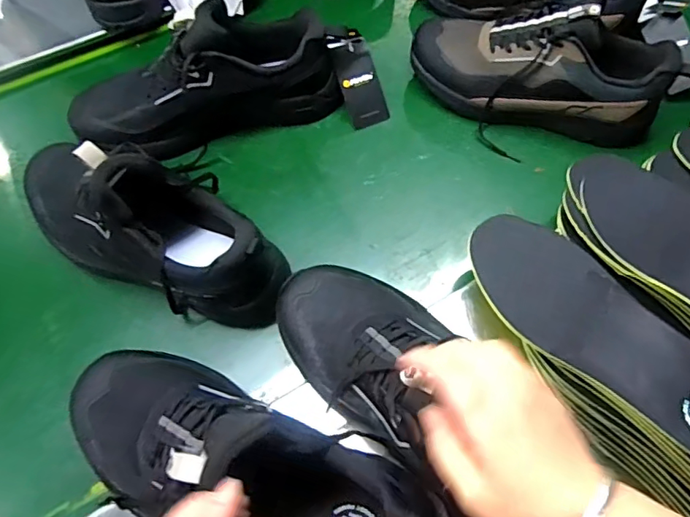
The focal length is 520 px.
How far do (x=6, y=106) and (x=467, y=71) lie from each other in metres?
0.597

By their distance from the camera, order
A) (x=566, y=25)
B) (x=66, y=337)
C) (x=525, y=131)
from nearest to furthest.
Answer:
(x=566, y=25), (x=66, y=337), (x=525, y=131)

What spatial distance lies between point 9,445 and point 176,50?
438mm

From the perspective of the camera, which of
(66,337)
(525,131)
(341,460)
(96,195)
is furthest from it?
(525,131)

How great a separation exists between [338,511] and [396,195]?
34.3 centimetres

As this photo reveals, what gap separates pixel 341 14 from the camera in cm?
77.0

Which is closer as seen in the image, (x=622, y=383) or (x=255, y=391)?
(x=622, y=383)

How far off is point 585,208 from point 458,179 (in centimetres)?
16.8

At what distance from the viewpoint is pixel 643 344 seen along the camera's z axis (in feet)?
1.432

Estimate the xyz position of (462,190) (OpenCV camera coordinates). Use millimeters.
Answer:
(148, -87, 630)

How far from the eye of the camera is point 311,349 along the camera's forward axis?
0.458m

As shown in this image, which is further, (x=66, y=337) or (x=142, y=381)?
(x=66, y=337)

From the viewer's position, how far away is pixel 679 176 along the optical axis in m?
0.548

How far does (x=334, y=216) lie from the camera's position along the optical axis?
0.622 meters

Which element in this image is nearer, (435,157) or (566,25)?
(566,25)

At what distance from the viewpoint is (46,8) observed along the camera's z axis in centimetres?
76.5

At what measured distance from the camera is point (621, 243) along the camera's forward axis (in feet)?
1.603

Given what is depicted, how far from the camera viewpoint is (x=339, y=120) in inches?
26.29

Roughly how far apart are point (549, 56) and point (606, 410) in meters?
0.380

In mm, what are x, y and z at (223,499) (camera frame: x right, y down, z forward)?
(-57, 113, 267)

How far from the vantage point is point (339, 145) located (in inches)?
25.98

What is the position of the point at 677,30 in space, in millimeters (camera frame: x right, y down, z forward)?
(450, -309, 638)

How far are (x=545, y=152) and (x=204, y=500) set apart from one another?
55.2 centimetres
